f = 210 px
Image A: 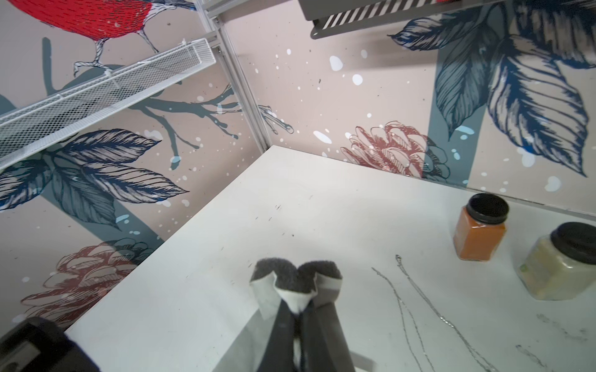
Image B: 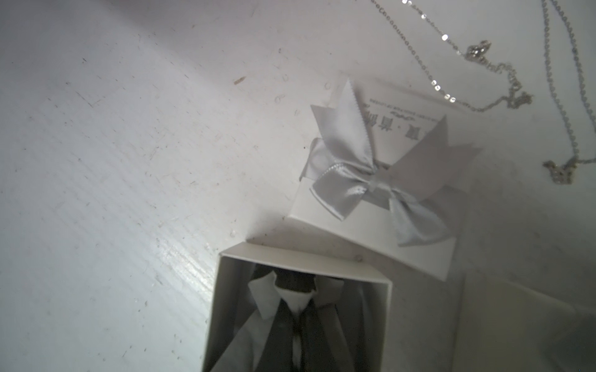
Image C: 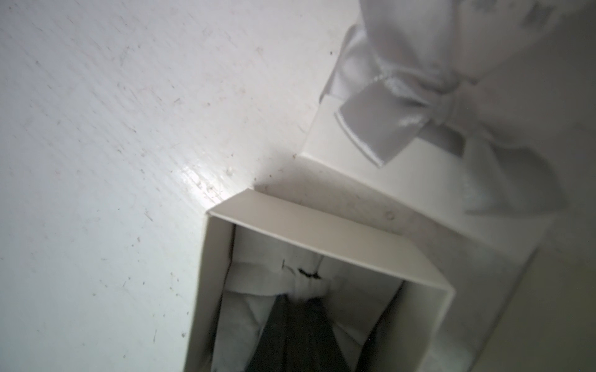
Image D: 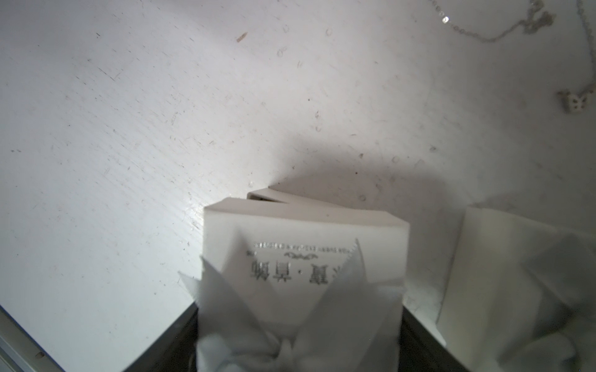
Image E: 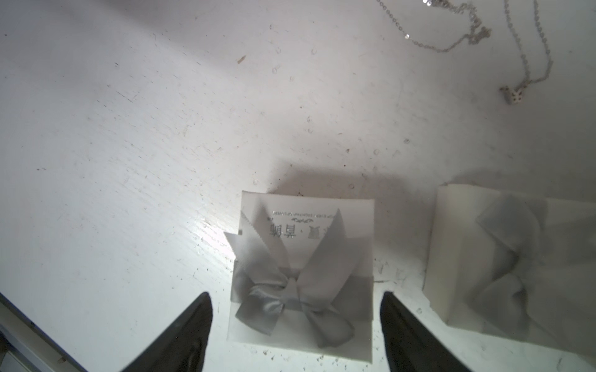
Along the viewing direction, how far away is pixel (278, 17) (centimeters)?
The distance between the lens and pixel (278, 17) is 16.0cm.
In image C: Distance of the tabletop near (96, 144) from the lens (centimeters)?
The image puts the tabletop near (96, 144) at a depth of 10.4cm.
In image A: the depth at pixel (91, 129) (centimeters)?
The range from the camera to pixel (91, 129) is 47.2cm.
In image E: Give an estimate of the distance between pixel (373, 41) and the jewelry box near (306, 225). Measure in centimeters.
The distance separating pixel (373, 41) and the jewelry box near (306, 225) is roughly 13.4cm.
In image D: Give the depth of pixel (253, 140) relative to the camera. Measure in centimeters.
The distance from the camera to pixel (253, 140) is 13.9cm.
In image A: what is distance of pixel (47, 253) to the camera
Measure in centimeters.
In camera coordinates, pixel (47, 253) has a depth of 46.2cm.
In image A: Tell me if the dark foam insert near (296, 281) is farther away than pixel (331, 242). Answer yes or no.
no
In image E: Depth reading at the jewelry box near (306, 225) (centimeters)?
As far as I can tell, the jewelry box near (306, 225) is 11.2cm from the camera.
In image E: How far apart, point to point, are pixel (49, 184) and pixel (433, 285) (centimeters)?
A string stretched from pixel (49, 184) to pixel (433, 285) would measure 31.9cm.
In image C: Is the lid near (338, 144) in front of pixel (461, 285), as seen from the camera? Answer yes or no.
yes
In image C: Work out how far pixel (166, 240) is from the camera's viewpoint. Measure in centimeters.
The camera sees pixel (166, 240) at a depth of 10.6cm.
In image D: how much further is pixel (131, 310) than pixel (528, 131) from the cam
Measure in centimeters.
With pixel (528, 131) set to zero depth, pixel (131, 310) sits at 4.3cm.
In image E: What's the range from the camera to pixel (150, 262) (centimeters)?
Pixel (150, 262) sits 17.4cm from the camera.
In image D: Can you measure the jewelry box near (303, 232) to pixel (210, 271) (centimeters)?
The distance of the jewelry box near (303, 232) from pixel (210, 271) is about 3.5cm.
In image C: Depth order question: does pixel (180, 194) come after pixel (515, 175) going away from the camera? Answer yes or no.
yes
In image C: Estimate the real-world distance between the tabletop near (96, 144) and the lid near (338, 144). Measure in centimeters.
The straight-line distance between the tabletop near (96, 144) and the lid near (338, 144) is 12.0cm.
